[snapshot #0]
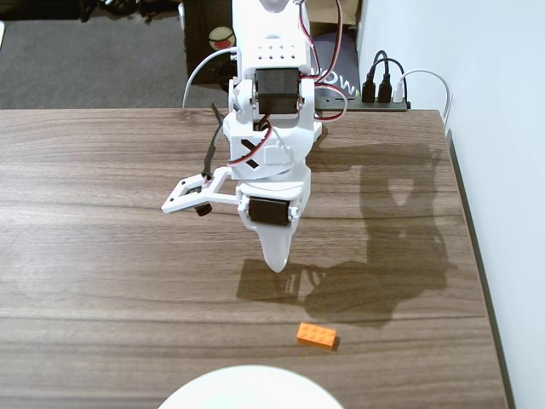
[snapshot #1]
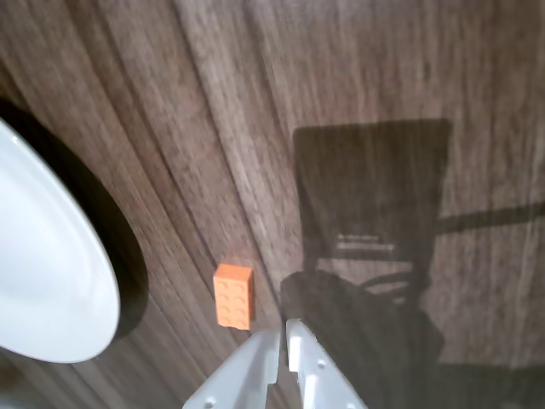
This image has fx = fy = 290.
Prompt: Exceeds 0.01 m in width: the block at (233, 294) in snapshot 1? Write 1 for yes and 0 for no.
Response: 1

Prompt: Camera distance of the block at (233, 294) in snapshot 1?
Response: 0.154 m

